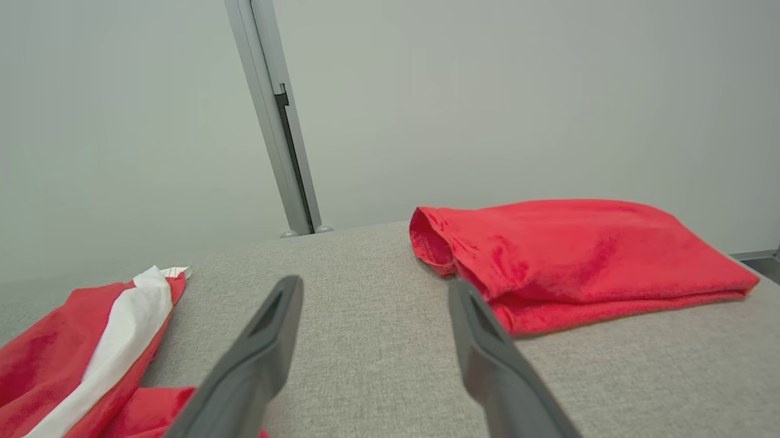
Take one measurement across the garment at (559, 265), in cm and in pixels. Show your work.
Actual span ≈ 21.0 cm
Opposite edges: (438, 272), (725, 256)
Span in the image = sqrt((725 - 438)^2 + (272 - 256)^2) = 287 px
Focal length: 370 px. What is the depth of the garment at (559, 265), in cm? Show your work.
Distance = focal length * actual span / span in the image = 370 * 21.0 / 287 = 27.1 cm
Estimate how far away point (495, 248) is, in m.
0.261
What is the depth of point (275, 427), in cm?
20.2
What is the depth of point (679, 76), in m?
0.613
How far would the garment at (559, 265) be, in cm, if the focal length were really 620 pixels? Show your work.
Distance = focal length * actual span / span in the image = 620 * 21.0 / 287 = 45.4 cm
